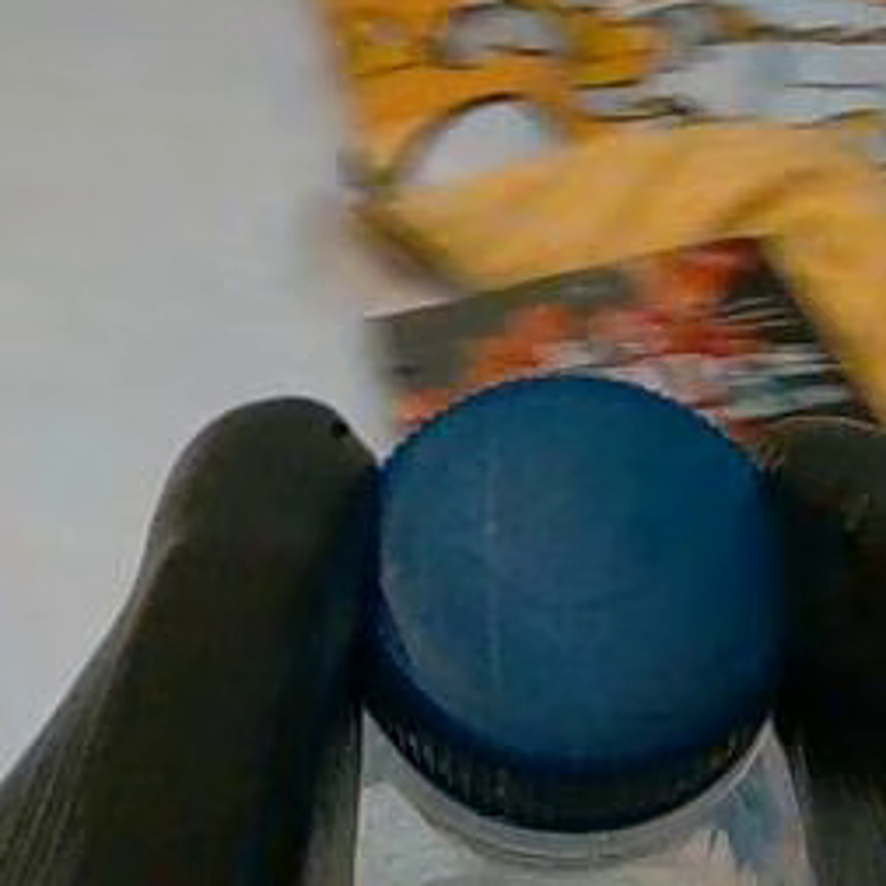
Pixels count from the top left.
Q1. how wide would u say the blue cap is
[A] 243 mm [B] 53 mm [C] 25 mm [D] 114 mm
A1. C

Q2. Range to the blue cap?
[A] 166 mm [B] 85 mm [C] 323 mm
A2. B

